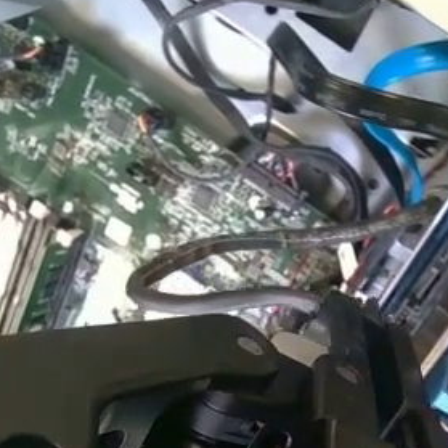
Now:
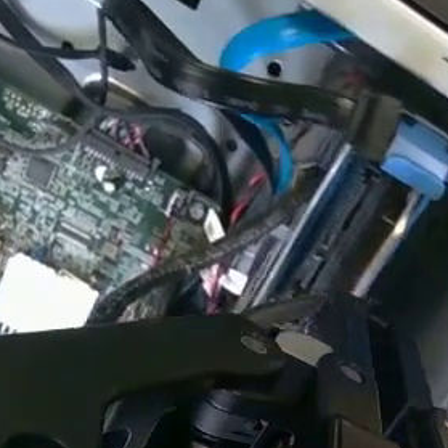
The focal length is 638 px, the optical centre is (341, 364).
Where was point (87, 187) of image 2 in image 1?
[241, 213]
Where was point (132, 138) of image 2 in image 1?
[285, 172]
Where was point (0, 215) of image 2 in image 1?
[165, 235]
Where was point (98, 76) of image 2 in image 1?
[263, 117]
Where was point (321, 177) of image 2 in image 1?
[446, 196]
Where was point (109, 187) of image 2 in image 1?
[260, 214]
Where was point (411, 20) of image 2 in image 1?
out of view
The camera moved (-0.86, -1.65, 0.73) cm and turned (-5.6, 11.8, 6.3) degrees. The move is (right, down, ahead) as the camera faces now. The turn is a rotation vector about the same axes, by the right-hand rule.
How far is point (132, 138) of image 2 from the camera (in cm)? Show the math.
Match in image 1: (285, 172)
Lens distortion: small
Corrected for the turn = (285, 172) rotated by (5.6, -11.8, -6.3) degrees = (117, 107)
Disparity in y = 107 - 138 = -31 px
Pixels from centre = 107 - 364 = -257 px
Depth = (focal length · move down - pixels from centre · move ahead) / disparity = (638 · (-1.65) - (-257) · 0.73) / (-31) = (-1052.7 - (-187.61)) / (-31) = -865.09 / (-31) = 27.9 cm
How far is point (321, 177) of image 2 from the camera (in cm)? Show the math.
Match in image 1: (446, 196)
Lens distortion: small
Corrected for the turn = (446, 196) rotated by (5.6, -11.8, -6.3) degrees = (292, 126)
Disparity in y = 126 - 177 = -51 px
Pixels from centre = 126 - 364 = -238 px
Depth = (focal length · move down - pixels from centre · move ahead) / disparity = (638 · (-1.65) - (-238) · 0.73) / (-51) = (-1052.7 - (-173.74)) / (-51) = -878.96 / (-51) = 17.2 cm
